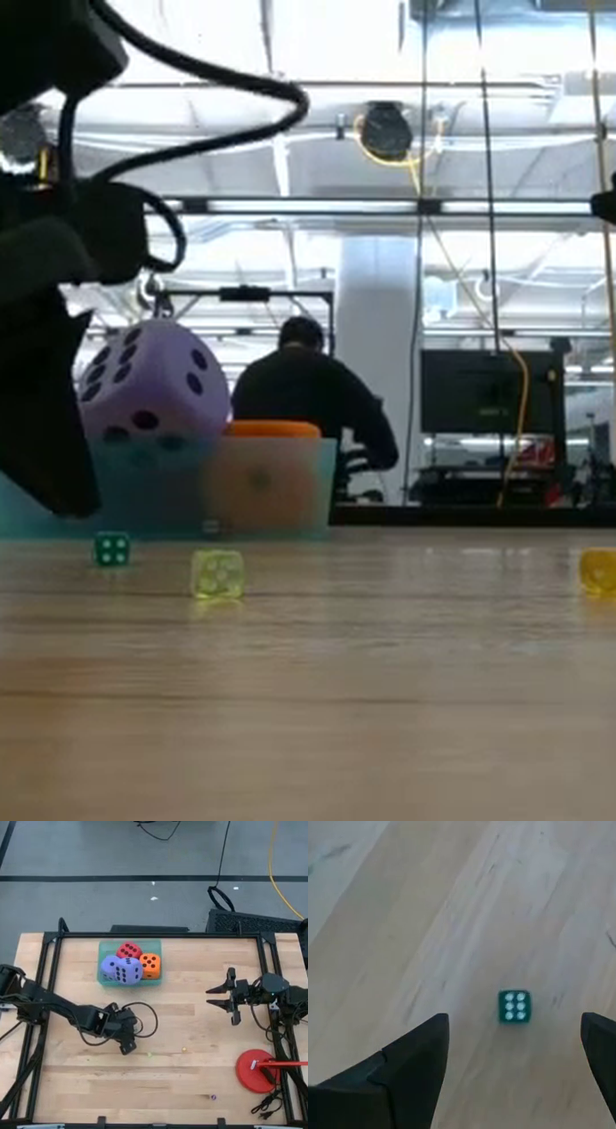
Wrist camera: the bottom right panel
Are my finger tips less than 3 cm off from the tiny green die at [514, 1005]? Yes
